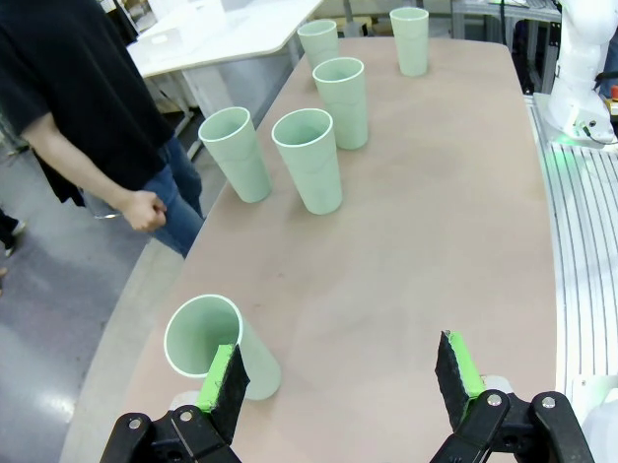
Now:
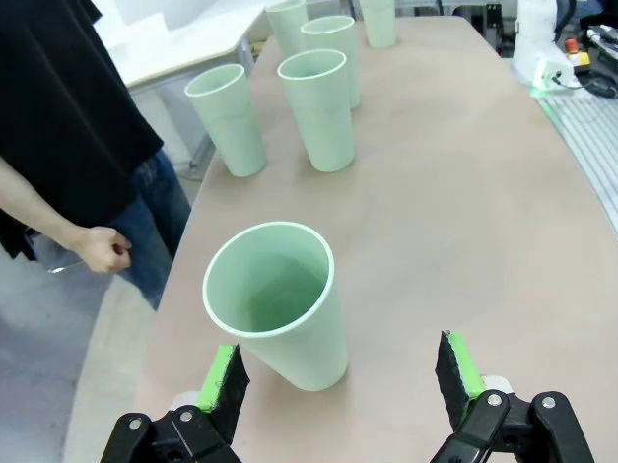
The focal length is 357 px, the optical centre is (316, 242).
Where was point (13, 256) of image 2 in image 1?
[62, 200]
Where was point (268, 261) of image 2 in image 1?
[218, 315]
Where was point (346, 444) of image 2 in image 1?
[262, 441]
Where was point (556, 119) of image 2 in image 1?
[575, 174]
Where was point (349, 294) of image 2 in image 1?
[298, 330]
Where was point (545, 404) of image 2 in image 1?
on the gripper
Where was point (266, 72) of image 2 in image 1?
[298, 87]
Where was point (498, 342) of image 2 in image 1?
[396, 401]
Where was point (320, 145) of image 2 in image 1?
[308, 194]
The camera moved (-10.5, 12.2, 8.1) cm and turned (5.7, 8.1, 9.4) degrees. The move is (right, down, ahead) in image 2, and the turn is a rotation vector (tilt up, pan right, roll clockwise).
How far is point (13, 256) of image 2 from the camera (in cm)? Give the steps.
Match in image 1: (62, 200)
Lens distortion: too large to triangulate
Depth by eye ≈ 167.6 cm
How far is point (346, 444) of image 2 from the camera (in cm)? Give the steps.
Match in image 1: (262, 441)
Lens distortion: too large to triangulate
Depth by eye ≈ 28.7 cm
